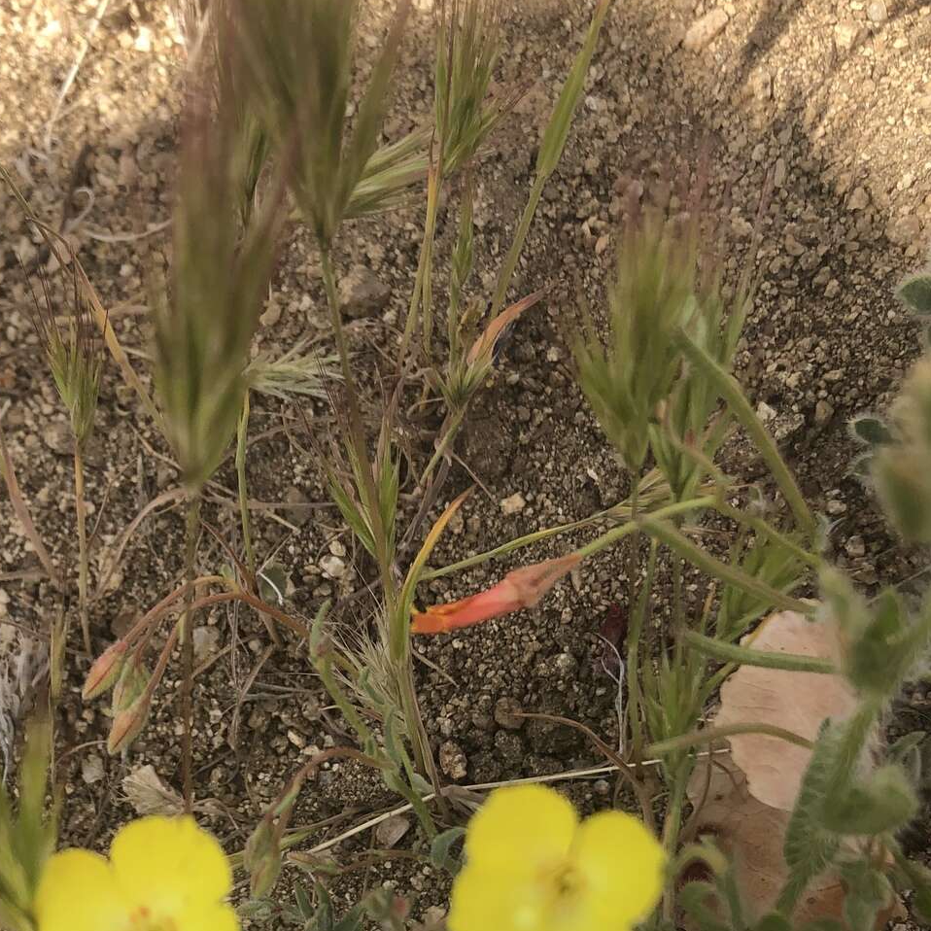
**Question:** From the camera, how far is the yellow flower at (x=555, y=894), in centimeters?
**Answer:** 19.5

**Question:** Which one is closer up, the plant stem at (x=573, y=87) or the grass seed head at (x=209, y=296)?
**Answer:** grass seed head

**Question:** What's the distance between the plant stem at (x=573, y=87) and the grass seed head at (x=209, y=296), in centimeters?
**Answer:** 9.4

